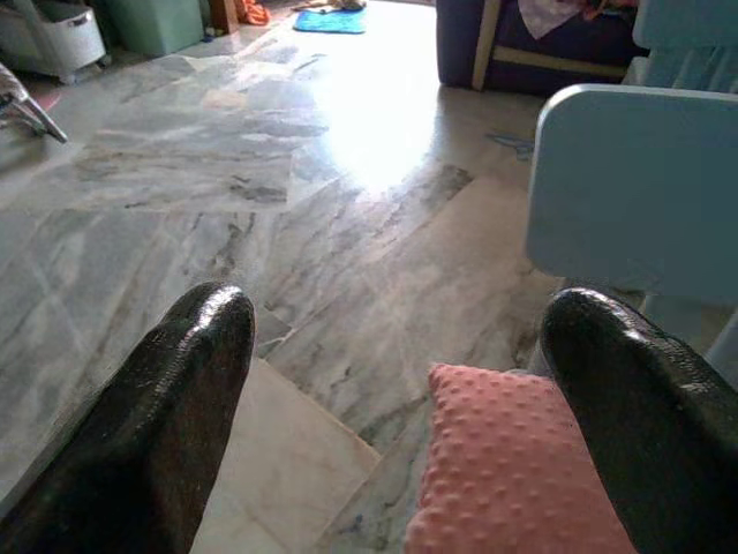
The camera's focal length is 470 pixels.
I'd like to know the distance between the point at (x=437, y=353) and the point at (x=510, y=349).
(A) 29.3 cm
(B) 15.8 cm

(B) 15.8 cm

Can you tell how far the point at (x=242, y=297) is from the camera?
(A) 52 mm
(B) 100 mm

(B) 100 mm

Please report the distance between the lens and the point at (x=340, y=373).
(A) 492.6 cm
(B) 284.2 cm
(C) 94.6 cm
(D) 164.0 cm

(C) 94.6 cm

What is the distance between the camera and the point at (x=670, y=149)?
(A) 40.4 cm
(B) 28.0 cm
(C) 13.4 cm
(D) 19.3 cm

(A) 40.4 cm

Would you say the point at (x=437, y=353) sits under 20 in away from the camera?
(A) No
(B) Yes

(A) No

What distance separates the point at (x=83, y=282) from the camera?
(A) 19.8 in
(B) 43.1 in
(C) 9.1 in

(B) 43.1 in

